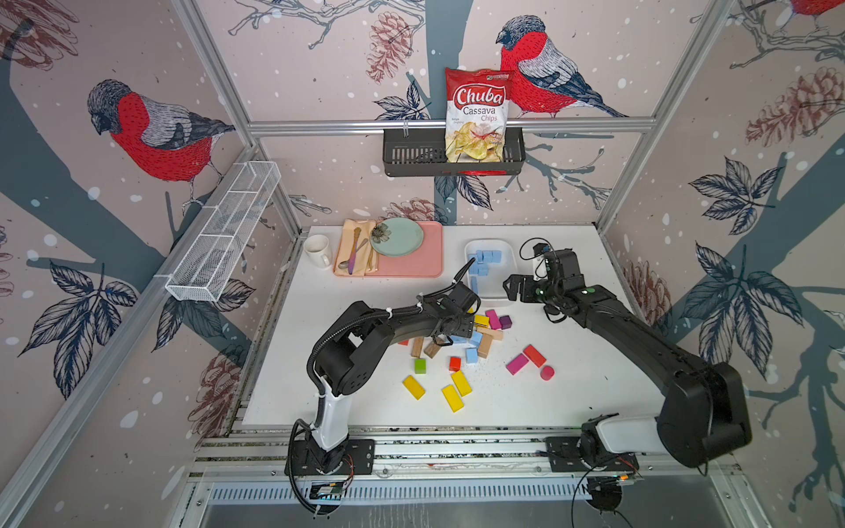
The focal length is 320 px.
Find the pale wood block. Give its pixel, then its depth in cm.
(496, 334), 93.6 cm
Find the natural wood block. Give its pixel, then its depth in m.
(486, 344), 0.911 m
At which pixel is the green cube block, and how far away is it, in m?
(420, 365), 0.879 m
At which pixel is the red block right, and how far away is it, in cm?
(539, 361), 88.8 cm
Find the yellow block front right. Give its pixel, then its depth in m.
(464, 388), 0.843 m
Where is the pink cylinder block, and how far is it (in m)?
(547, 372), 0.859 m
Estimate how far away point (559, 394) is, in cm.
83.9
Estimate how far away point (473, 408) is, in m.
0.82
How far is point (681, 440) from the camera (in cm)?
43.4
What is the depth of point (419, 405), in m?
0.82
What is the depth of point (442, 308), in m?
0.72
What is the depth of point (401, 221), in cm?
122.4
